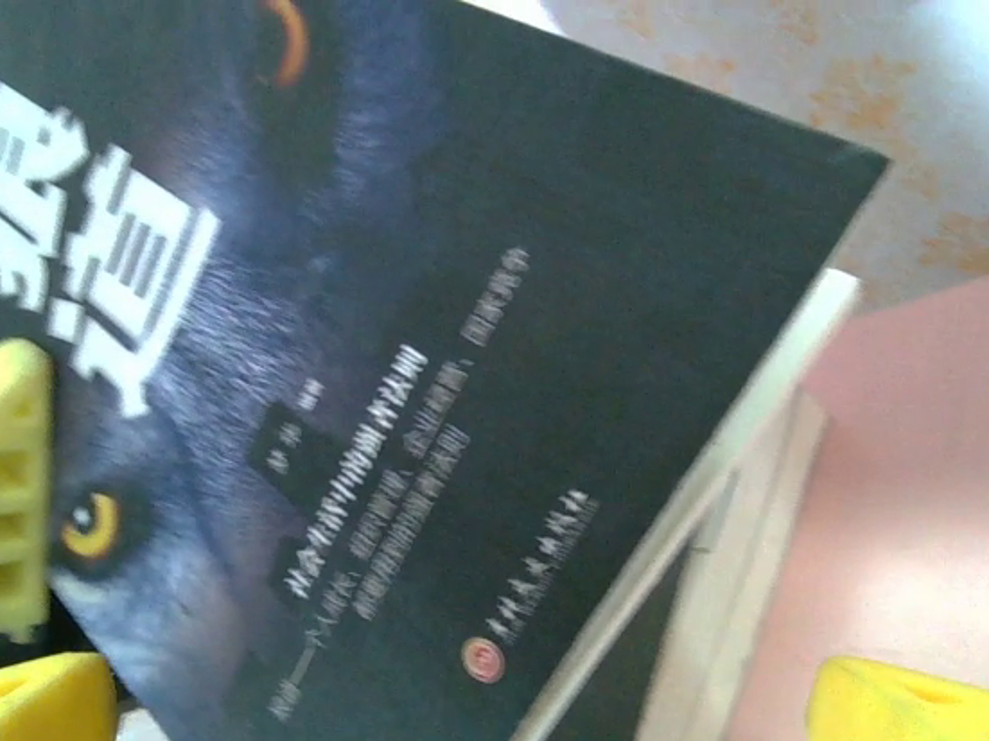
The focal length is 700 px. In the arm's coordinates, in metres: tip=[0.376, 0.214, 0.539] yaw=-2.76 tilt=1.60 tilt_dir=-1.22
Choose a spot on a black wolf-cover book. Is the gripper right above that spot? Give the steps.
Black wolf-cover book: at (404, 287)
Going straight down, the gripper lands at: (502, 716)
Offset right in the image: about 0.027 m, after correcting for the viewing angle (in raw pixels, the point is left of the landing spot)
Offset up in the image: about 0.035 m
Image right, in the arm's axes = (cos(yaw), sin(yaw)) = (cos(-2.76), sin(-2.76)) = (-0.928, -0.372)
Image up, in the arm's axes = (-sin(yaw), cos(yaw)) = (0.372, -0.928)
Move = offset right * image right + offset up * image up = 0.027 * (-0.928, -0.372) + 0.035 * (0.372, -0.928) = (-0.012, -0.043) m
Goal = tip + move = (0.376, 0.214) + (-0.012, -0.043) = (0.364, 0.171) m
Length of the move = sqrt((-0.012)^2 + (-0.043)^2) = 0.045 m
Lined up (within 0.02 m)? 0.045 >= 0.02, so no
